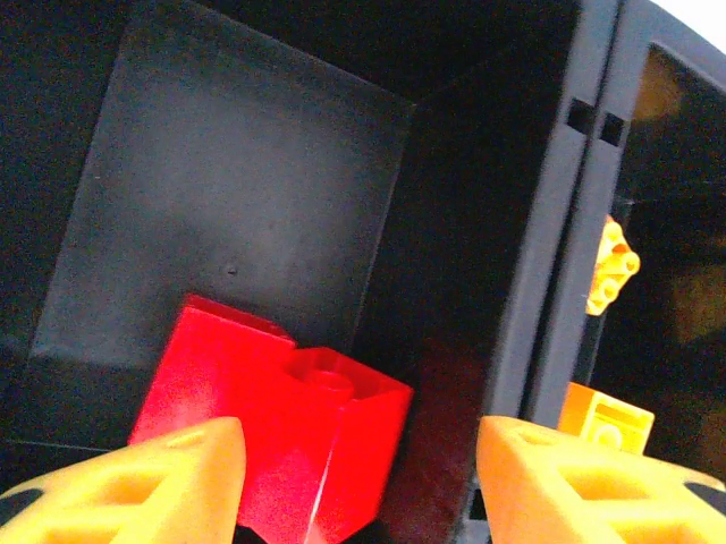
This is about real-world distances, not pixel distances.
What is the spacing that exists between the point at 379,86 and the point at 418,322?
0.297 feet

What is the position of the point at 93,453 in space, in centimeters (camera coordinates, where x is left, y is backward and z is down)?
(8.1, -13.6, 5.6)

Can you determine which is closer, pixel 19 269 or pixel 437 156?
pixel 19 269

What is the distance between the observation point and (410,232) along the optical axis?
14.7 centimetres

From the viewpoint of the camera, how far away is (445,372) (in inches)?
4.37

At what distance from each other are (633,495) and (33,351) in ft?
0.495

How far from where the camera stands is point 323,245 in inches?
6.27

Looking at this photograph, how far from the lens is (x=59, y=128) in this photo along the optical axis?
11.5 cm

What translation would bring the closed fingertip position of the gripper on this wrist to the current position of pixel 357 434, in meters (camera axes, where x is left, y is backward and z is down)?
(0.000, -0.010, 0.002)

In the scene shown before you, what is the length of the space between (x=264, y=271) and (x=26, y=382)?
0.252 ft

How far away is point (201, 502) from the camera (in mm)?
69

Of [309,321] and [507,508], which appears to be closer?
[507,508]

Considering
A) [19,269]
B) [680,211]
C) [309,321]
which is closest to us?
[19,269]

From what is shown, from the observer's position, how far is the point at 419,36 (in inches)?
5.05

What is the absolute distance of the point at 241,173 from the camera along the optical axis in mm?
148

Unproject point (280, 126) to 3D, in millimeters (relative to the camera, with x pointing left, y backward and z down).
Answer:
(26, -152, -50)

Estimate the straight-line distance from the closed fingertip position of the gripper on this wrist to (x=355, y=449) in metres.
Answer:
0.012

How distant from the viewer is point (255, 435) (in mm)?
106

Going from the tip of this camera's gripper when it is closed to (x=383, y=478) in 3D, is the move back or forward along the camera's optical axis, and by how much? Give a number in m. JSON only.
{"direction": "forward", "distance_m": 0.025}

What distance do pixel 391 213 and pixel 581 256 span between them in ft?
0.248

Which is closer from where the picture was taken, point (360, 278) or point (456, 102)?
point (456, 102)

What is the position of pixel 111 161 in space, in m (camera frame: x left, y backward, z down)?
(0.074, -0.134, -0.034)

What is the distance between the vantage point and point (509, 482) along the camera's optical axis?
7.5 centimetres

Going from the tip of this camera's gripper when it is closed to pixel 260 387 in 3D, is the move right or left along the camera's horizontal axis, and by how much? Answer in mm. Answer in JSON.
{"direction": "left", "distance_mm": 25}

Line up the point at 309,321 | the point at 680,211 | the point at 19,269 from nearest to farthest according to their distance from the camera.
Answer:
1. the point at 19,269
2. the point at 309,321
3. the point at 680,211

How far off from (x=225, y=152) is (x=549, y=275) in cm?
10.6

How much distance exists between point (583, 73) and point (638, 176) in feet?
0.338
